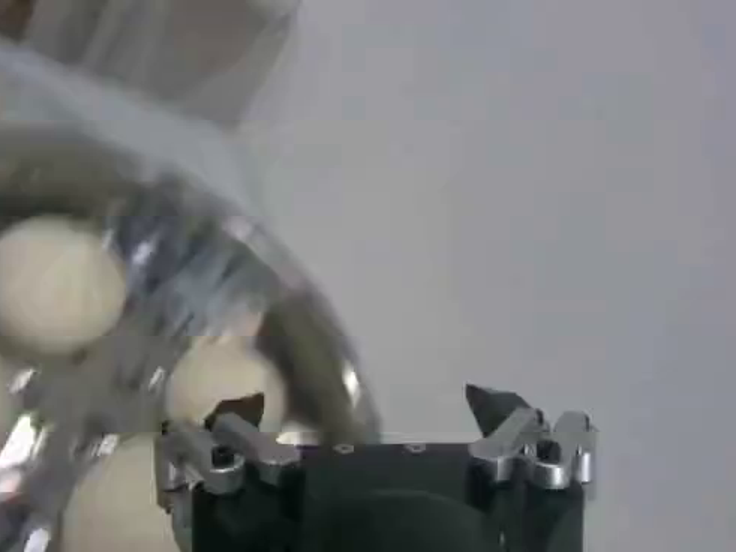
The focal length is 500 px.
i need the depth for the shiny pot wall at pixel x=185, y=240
About 33.5 cm.
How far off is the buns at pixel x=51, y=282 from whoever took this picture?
Approximately 24.7 cm.
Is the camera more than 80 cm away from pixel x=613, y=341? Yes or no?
no
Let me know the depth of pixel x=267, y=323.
Depth: 34.1 cm.
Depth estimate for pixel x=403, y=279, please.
Estimated at 53.0 cm.
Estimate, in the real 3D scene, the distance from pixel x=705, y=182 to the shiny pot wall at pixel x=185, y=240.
About 36.8 cm apart.
